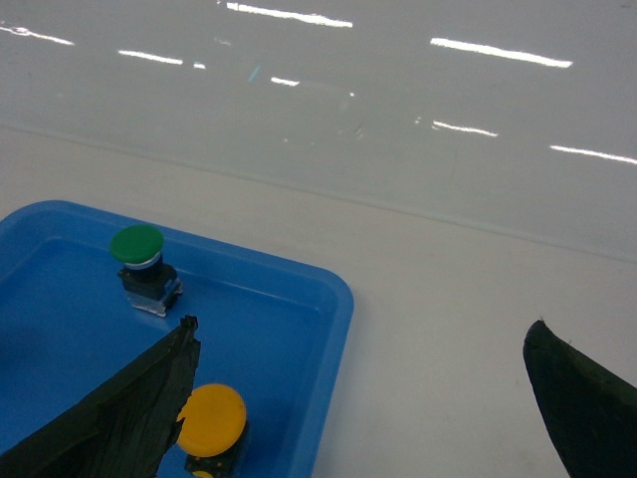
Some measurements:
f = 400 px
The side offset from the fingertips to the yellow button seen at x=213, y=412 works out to 7 cm left.
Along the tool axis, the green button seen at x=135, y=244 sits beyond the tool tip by 18 cm.
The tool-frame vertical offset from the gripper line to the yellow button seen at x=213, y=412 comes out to 11 cm down.
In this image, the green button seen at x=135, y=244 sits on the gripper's left.
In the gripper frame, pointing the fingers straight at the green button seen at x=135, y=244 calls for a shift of 15 cm left and 7 cm down.
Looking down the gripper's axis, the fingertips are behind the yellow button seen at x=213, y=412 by 7 cm.
